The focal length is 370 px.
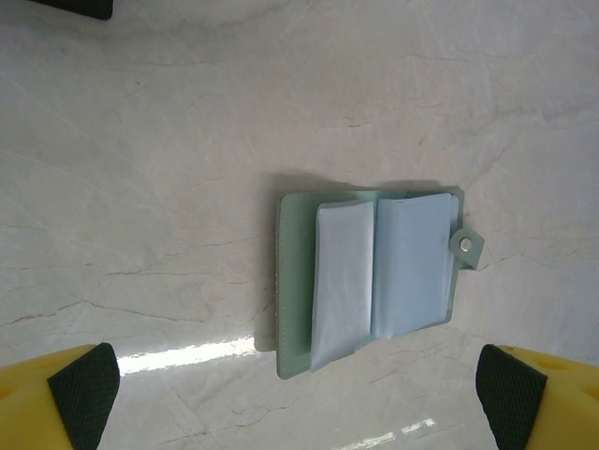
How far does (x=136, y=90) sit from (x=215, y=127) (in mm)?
39

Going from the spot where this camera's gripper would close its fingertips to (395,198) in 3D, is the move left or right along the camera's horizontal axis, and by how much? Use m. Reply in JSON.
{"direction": "right", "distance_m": 0.065}

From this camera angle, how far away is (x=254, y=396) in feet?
0.721

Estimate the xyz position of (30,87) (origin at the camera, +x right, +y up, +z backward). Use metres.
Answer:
(-0.107, 0.056, -0.148)

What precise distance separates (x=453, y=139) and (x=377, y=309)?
13.3 cm

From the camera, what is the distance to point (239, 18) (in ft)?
0.595

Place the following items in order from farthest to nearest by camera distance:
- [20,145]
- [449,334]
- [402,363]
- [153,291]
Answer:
1. [449,334]
2. [402,363]
3. [153,291]
4. [20,145]

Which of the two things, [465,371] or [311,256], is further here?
[465,371]

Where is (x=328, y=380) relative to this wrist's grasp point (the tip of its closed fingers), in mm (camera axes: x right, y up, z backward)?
(22, -67, -151)

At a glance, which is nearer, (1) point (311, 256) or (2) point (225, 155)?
(2) point (225, 155)

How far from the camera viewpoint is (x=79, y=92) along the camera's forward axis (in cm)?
15.6

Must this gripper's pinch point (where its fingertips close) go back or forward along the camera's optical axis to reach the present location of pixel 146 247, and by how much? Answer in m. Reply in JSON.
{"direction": "forward", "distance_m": 0.086}

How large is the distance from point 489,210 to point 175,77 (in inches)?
9.98

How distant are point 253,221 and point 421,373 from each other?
191 millimetres

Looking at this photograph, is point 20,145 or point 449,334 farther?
point 449,334

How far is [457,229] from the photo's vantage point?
265 mm

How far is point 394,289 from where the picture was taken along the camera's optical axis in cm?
24.3

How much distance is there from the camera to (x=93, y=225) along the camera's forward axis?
0.166 metres

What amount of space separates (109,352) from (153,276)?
0.095 metres

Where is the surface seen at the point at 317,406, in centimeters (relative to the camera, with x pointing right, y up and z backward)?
(1.6, -12.0, -24.4)

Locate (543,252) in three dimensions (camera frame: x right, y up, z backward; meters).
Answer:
(0.234, -0.025, -0.341)

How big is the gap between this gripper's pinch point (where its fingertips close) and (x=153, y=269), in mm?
114

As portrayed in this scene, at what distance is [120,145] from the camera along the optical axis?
6.54 inches

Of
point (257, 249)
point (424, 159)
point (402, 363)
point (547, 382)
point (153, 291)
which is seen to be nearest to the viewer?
point (547, 382)

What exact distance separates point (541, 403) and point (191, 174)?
161 mm

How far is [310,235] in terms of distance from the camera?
21.0 centimetres

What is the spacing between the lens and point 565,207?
34.7 centimetres
